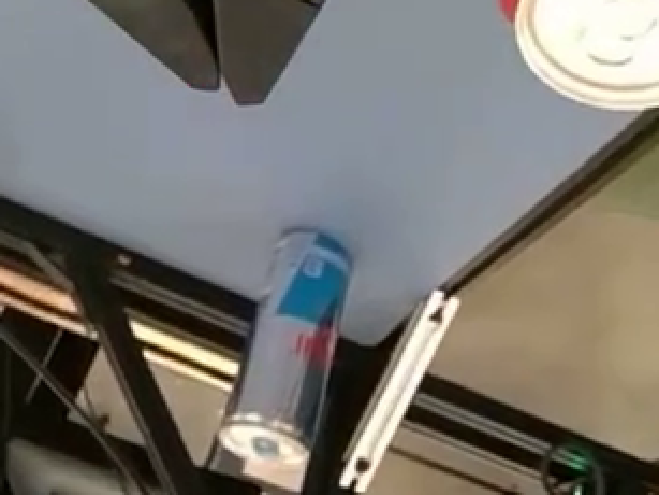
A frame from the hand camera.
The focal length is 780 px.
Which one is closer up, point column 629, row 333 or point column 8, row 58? point column 8, row 58
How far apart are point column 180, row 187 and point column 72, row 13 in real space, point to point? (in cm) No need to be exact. 14
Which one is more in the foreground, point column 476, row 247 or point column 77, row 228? point column 476, row 247
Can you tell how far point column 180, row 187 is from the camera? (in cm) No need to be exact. 49
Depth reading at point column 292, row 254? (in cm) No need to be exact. 49
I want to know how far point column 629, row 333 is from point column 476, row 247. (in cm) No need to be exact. 168
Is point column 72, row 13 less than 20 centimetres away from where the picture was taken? no
